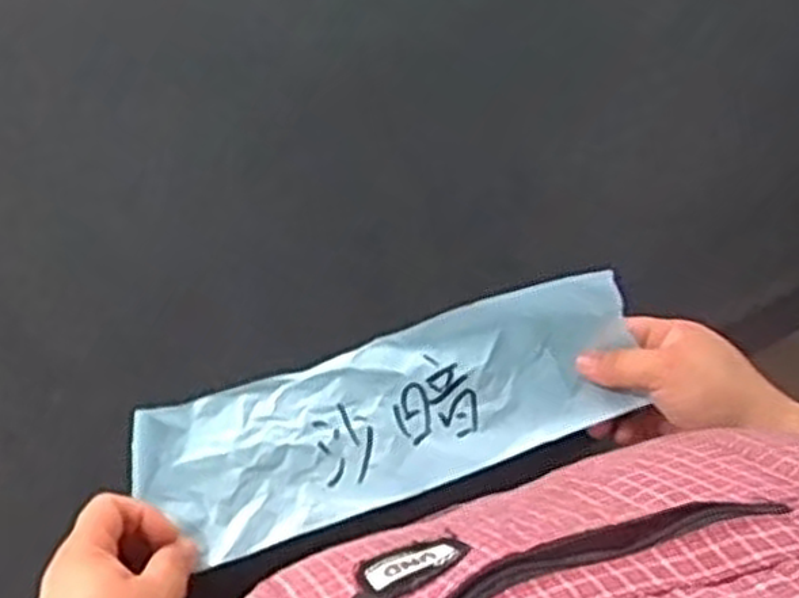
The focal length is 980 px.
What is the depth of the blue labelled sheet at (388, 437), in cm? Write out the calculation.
Opposite edges: (136, 499), (630, 339)
Physical span ≈ 30.8 cm
Span in the image = √((630 − 136)² + (499 − 339)²) = 519 px
Distance from the camera = focal length × physical span ÷ span in the image = 980 × 30.8 ÷ 519 = 58.2 cm
